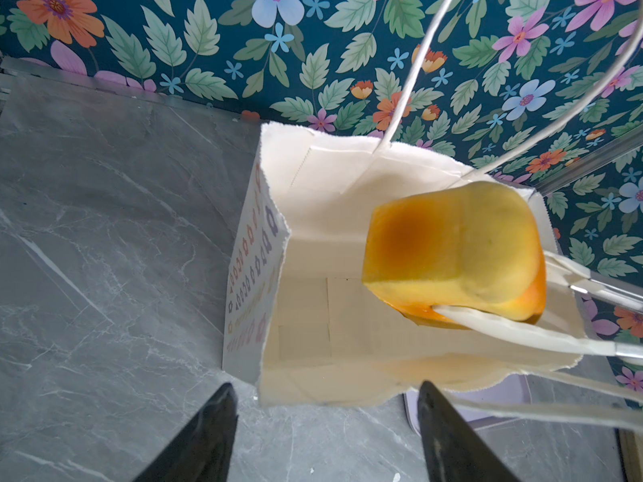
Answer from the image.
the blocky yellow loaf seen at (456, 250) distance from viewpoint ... 0.13 metres
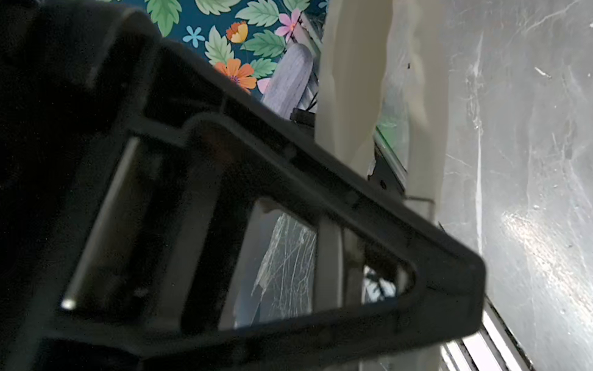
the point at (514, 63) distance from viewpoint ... 0.37 metres
